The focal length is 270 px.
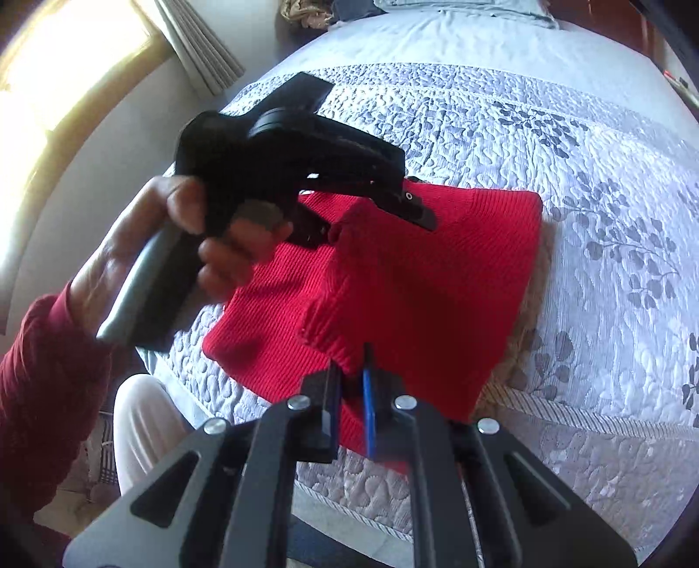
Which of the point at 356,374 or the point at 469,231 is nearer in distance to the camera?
the point at 356,374

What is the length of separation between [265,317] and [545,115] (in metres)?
0.50

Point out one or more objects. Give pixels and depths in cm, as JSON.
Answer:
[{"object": "small red knit garment", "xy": [428, 280], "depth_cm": 20.6}]

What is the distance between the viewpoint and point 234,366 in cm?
23.6

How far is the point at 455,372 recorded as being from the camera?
0.568 feet

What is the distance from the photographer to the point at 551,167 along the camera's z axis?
23.8cm

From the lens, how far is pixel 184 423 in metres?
0.27

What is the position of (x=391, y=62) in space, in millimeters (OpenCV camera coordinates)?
(99, -534, 463)

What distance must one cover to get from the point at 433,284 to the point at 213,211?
0.16m

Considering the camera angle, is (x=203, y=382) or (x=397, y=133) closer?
(x=203, y=382)

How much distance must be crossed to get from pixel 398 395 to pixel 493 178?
0.930 ft

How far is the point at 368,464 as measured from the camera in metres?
0.19

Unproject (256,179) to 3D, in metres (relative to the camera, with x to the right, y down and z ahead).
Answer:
(-0.053, -0.062, 0.138)

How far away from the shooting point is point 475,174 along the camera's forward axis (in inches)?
10.69

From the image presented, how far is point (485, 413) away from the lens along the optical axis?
177 millimetres

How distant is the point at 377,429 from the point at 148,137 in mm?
1264

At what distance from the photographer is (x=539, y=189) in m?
0.23

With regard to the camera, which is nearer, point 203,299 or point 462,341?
point 203,299
